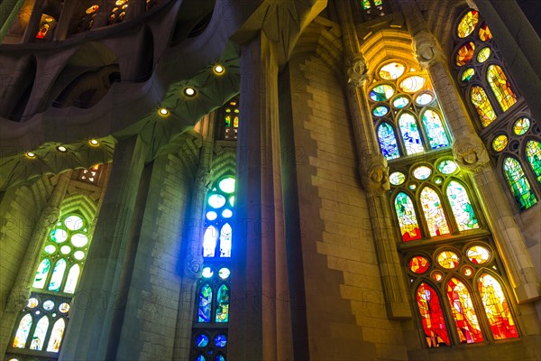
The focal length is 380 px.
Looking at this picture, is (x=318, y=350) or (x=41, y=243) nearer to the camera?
(x=318, y=350)

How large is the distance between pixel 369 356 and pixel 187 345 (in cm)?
692

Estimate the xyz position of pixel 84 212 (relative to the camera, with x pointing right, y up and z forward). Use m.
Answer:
(-8.35, -1.44, 16.88)

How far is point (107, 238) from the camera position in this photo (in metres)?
9.04

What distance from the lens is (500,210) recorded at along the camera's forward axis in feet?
26.1

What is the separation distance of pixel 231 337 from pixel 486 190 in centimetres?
650

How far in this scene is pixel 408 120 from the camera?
448 inches

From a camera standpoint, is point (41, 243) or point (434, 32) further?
point (41, 243)

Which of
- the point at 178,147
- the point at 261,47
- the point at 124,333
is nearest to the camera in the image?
the point at 261,47

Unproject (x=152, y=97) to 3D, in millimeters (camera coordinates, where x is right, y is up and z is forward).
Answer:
(-3192, 2238, 10203)

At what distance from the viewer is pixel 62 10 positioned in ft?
49.4

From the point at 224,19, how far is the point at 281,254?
5459 mm

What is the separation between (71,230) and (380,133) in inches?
537

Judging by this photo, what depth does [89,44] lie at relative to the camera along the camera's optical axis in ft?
42.6

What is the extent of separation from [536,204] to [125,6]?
15804mm

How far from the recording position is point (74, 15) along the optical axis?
15.7 metres

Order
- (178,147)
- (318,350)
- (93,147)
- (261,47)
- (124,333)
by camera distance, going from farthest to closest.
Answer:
1. (178,147)
2. (93,147)
3. (124,333)
4. (261,47)
5. (318,350)

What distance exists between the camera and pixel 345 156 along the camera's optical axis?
31.3ft

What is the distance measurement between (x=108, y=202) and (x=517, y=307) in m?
9.64

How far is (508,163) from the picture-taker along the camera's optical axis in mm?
8492

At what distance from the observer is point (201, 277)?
13766 millimetres

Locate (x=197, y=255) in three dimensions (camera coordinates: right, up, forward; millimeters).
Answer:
(-2514, -2576, 12867)

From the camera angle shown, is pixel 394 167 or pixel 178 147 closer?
pixel 394 167
